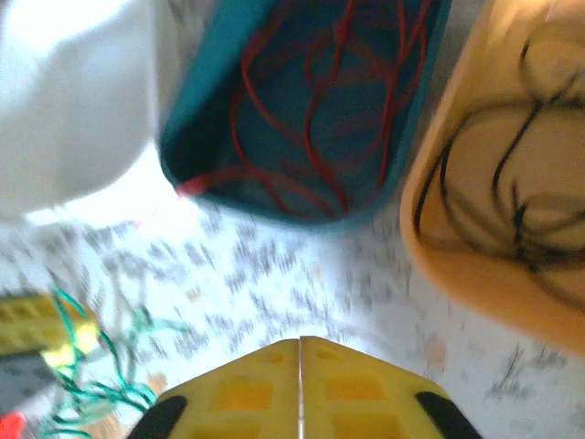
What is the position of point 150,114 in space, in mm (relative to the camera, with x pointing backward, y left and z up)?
(-251, 103, 74)

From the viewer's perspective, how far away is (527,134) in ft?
0.788

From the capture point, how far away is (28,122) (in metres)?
0.331

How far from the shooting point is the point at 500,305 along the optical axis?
0.194 meters

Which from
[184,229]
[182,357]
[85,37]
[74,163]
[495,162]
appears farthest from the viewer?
[85,37]

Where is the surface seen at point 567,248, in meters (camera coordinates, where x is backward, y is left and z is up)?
(-0.215, -0.166, -0.018)

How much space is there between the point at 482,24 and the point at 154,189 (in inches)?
9.68

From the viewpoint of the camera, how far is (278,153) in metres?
0.286

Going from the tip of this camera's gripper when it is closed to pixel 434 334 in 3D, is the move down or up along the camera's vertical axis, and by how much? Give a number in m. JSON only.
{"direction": "down", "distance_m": 0.038}

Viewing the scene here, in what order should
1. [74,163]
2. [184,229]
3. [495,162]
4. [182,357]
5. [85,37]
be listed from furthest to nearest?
[85,37] → [74,163] → [184,229] → [182,357] → [495,162]

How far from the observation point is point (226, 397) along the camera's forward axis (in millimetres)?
70

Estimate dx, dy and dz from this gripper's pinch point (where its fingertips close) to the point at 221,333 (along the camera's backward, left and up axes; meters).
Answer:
(-0.169, 0.055, -0.048)

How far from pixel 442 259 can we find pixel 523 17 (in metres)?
0.191

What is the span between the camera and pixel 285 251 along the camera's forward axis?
26.6 cm

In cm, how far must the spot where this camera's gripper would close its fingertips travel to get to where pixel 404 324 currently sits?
15.9

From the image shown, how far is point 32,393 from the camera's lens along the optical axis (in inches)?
8.47

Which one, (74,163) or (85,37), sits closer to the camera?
(74,163)

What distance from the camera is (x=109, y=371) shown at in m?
0.277

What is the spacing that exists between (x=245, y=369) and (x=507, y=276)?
0.204m

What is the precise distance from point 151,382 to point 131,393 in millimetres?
18

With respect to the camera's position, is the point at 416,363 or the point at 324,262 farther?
the point at 324,262

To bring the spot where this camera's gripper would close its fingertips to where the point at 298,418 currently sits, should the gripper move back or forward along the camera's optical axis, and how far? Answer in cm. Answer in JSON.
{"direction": "back", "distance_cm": 3.1}

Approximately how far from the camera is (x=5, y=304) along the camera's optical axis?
21.8cm

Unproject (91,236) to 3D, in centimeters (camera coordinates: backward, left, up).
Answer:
(-31.7, 18.2, -1.5)

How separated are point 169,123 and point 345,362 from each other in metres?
0.216

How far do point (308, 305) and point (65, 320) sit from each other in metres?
0.159

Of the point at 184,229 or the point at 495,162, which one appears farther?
the point at 184,229
